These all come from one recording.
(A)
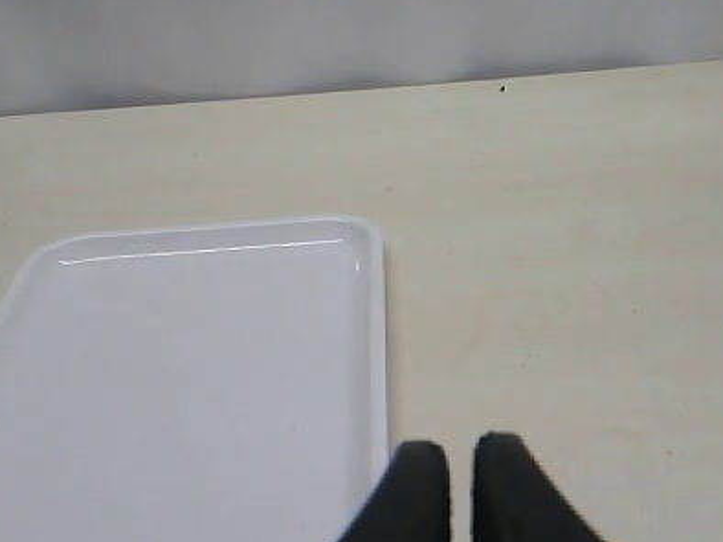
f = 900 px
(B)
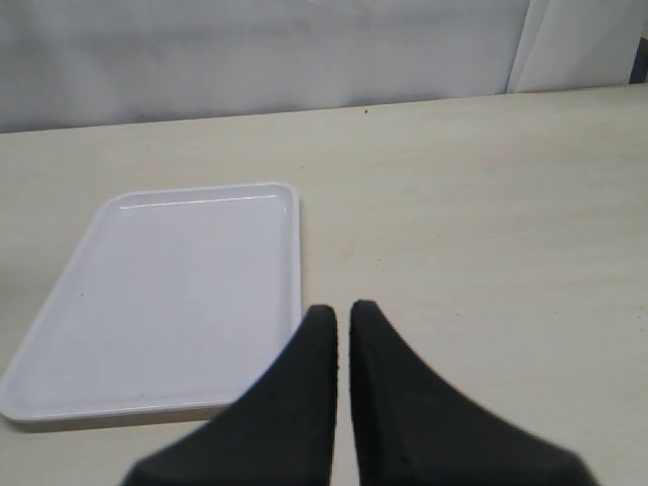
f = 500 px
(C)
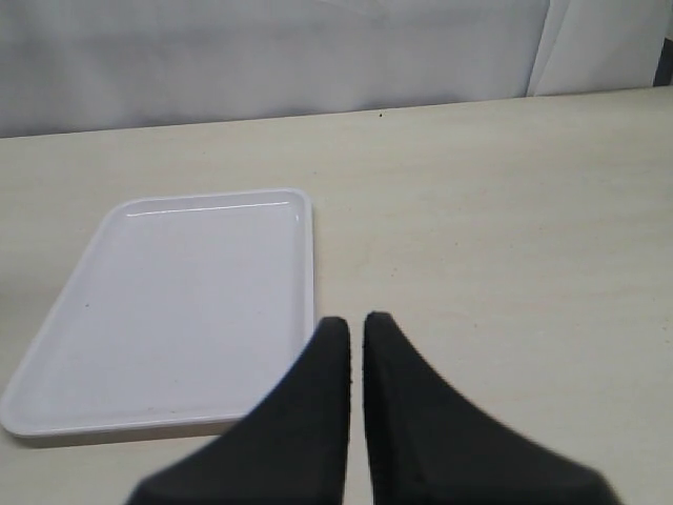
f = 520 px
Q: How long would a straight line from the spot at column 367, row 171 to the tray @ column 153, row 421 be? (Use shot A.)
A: 257 millimeters
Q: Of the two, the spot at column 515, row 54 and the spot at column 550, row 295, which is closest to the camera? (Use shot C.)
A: the spot at column 550, row 295
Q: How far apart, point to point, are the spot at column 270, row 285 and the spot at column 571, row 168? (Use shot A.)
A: 222 millimeters
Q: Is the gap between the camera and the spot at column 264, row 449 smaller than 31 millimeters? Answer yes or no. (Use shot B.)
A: no
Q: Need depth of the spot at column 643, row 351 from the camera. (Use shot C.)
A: 352 millimeters
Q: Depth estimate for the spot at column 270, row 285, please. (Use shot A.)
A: 502 millimeters
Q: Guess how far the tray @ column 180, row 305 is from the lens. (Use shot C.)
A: 412 millimeters
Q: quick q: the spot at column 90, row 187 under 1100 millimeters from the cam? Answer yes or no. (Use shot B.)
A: yes
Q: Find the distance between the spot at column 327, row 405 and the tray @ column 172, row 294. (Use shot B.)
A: 361 millimeters
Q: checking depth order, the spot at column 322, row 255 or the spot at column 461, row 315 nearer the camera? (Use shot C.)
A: the spot at column 461, row 315
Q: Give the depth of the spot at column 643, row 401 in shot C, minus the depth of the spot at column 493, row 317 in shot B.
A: -54 millimeters
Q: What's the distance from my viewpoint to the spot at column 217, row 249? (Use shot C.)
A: 470 millimeters
